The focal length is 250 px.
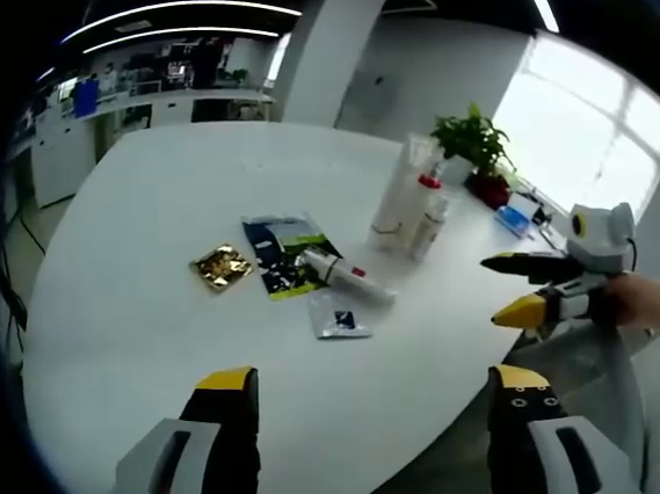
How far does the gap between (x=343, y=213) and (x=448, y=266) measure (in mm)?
214

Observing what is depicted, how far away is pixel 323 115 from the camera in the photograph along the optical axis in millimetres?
2706

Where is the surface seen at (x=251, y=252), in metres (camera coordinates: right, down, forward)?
(-0.104, 0.006, 0.311)

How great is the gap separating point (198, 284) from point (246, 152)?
46.9 cm

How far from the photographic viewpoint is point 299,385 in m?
0.190

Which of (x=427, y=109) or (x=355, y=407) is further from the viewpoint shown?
(x=427, y=109)

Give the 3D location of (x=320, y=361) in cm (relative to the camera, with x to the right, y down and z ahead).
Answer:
(-1.1, 10.7, 21.5)

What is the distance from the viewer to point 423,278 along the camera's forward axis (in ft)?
1.168

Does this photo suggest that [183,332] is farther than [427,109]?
No

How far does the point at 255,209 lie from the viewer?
395 mm

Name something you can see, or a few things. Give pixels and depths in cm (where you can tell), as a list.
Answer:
- red label (358, 271): 28.3 cm
- red collar (430, 182): 33.6 cm
- white table (146, 211)
- small white sachet (340, 319): 25.8 cm
- tall white tube (394, 195): 32.8 cm
- blue-green packet (282, 249): 32.4 cm

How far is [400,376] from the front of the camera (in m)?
0.216

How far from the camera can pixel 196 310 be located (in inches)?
8.80

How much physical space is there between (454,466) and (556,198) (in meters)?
2.358

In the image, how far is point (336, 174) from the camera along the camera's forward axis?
612 mm

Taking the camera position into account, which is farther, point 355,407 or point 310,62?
point 310,62

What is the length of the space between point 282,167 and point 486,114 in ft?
7.683

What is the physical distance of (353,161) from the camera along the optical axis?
0.756 meters
